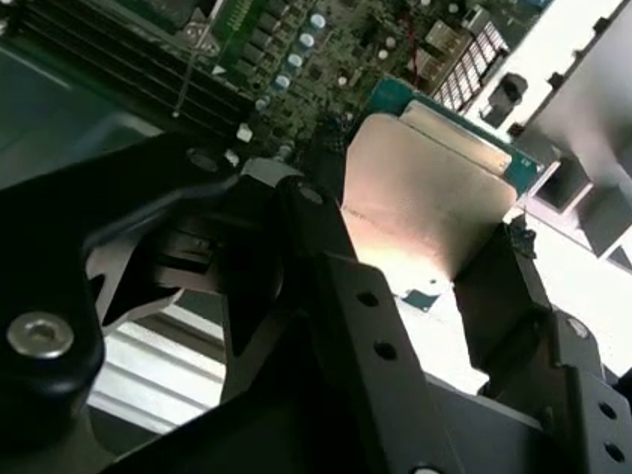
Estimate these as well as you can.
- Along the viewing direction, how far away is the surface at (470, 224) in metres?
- 0.148 metres.
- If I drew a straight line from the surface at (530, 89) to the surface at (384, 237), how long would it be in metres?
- 0.090 metres.
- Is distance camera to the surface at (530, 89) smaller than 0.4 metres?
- Yes.
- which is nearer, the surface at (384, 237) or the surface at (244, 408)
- The surface at (244, 408).
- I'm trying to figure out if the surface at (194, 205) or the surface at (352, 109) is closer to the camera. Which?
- The surface at (194, 205).
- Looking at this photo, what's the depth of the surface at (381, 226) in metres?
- 0.148 metres.
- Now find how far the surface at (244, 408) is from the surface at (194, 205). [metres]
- 0.041 metres.
